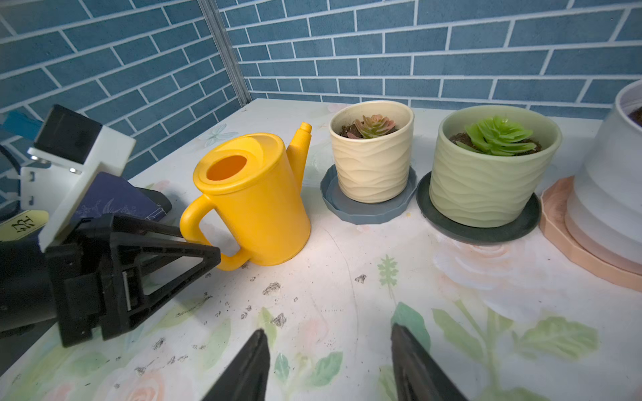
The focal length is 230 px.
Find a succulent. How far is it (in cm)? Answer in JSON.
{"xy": [375, 126], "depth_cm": 28.7}
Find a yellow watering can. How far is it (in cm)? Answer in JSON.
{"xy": [248, 176], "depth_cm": 20.1}
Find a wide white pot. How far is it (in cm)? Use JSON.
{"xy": [373, 162], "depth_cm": 27.0}
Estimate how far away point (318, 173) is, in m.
0.406
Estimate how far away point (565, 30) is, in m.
0.348
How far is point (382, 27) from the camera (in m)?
0.475
